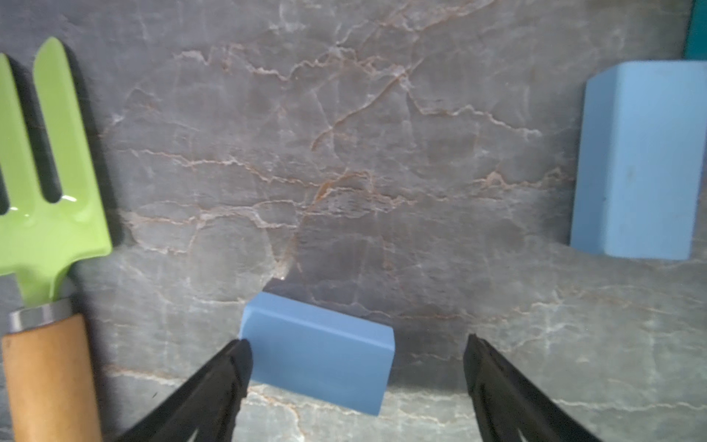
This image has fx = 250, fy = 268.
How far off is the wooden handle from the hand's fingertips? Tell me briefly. 120 millimeters from the fingertips.
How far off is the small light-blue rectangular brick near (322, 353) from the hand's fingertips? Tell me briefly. 13 millimeters from the fingertips.
